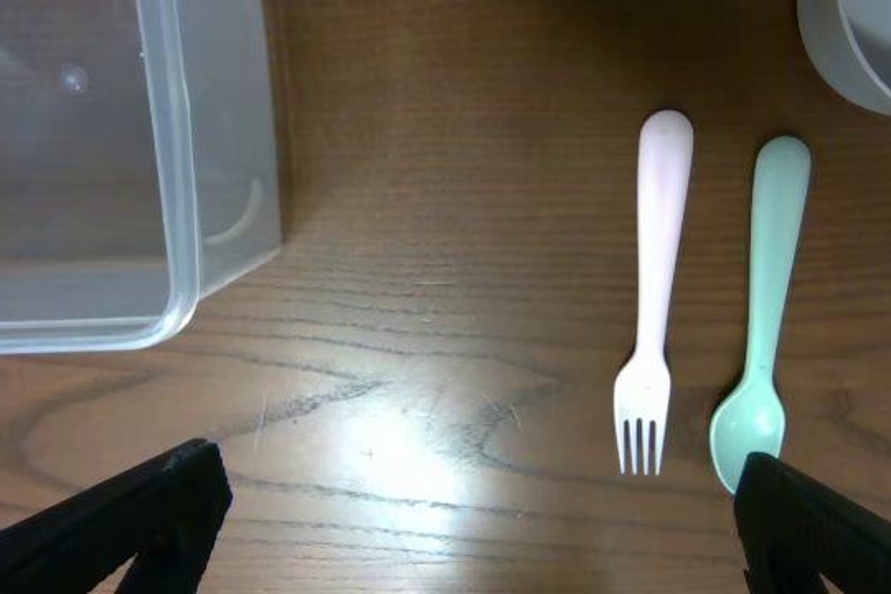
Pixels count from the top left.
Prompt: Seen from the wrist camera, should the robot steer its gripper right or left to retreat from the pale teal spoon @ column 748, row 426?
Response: Left.

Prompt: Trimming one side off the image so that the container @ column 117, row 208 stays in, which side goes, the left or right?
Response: Right.

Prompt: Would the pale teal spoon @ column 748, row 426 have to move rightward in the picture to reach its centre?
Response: No.

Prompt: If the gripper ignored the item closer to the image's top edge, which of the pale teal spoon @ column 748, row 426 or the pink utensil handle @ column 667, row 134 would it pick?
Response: The pale teal spoon.

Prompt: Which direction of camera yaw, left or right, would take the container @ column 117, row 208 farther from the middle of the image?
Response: Right.

